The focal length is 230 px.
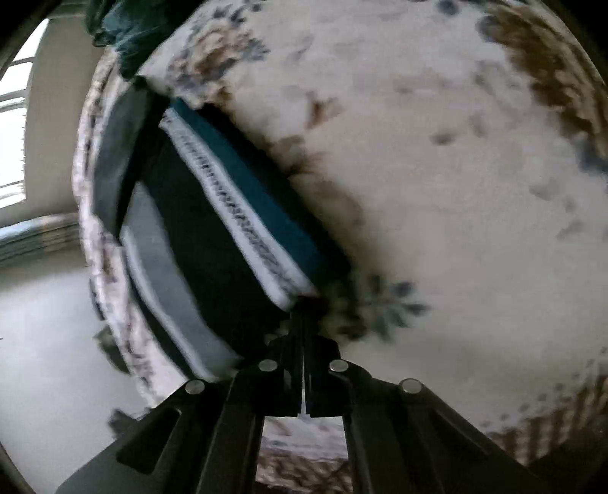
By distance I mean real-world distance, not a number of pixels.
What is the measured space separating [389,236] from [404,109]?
95 millimetres

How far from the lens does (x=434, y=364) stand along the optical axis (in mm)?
159

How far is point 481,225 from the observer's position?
12.2cm

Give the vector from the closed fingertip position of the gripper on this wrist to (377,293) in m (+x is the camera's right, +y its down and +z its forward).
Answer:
(0.056, -0.009, 0.046)

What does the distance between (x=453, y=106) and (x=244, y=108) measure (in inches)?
7.33

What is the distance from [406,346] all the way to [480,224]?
11.3 cm

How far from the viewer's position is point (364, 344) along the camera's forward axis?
190 millimetres

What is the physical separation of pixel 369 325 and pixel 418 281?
0.186ft

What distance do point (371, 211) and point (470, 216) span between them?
7.3 cm

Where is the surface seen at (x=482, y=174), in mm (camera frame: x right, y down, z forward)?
(118, -55, 115)

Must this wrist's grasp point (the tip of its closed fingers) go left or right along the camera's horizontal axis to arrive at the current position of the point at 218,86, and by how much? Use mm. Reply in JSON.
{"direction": "left", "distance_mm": 100}

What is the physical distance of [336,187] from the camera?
0.564 feet

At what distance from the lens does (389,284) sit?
6.62 inches

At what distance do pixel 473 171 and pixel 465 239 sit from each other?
0.153ft

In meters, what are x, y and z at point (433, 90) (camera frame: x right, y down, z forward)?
(0.091, -0.119, 0.115)

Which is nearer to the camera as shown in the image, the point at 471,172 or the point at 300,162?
the point at 471,172

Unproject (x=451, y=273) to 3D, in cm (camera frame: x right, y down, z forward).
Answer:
(10.2, 1.1, 14.0)

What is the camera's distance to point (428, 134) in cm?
12.7

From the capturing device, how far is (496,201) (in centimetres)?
11.3

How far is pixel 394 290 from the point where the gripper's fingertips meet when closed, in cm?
7.8

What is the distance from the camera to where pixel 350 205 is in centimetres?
17.0

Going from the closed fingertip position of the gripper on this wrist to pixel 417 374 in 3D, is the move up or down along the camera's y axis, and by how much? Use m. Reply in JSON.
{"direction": "down", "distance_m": 0.065}

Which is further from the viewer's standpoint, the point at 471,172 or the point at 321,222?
the point at 321,222

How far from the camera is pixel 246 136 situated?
0.199 meters
